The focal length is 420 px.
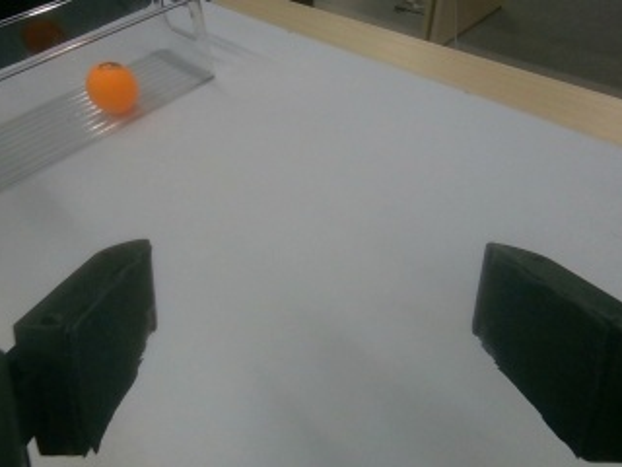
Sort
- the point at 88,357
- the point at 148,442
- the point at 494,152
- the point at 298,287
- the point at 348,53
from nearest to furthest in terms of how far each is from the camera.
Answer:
the point at 88,357, the point at 148,442, the point at 298,287, the point at 494,152, the point at 348,53

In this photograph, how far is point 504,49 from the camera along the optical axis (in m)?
1.75

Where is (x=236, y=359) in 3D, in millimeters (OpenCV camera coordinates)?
(-38, 62, 208)

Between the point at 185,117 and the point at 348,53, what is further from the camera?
the point at 348,53

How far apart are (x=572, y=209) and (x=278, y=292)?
0.605 ft

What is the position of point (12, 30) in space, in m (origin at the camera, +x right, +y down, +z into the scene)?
(-0.242, -0.165, 0.321)

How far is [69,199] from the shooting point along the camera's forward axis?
28.4 centimetres

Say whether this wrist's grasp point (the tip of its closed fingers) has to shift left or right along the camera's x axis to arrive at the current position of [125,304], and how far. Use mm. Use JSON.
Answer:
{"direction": "left", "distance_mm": 33}

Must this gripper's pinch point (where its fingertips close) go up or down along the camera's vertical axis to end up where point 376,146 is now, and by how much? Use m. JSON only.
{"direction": "up", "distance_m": 0.069}

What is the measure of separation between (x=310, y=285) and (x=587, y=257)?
0.502 feet

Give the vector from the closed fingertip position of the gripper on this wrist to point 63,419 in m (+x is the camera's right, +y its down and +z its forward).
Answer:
(-0.037, 0.022, -0.052)

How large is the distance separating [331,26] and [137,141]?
28.3cm

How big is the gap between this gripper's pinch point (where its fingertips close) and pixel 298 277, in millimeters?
128

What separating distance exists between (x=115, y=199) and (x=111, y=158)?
1.89 inches

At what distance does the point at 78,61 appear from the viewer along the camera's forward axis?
37.1 centimetres

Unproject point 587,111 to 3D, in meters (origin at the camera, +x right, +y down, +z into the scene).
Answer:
(0.228, -0.100, 0.367)

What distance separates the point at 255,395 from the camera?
196mm

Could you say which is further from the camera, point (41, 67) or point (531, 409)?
point (41, 67)

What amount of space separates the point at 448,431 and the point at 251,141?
0.756 feet

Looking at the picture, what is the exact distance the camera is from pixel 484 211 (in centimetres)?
26.8

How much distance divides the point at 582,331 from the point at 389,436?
134mm

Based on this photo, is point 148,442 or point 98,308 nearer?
point 98,308

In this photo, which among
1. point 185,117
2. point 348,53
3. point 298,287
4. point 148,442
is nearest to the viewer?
point 148,442

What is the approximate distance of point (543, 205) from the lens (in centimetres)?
27.0

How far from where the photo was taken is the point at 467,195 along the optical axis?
27.7 cm

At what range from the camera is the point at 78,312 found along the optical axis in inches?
2.44

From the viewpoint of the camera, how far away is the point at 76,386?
0.198 ft
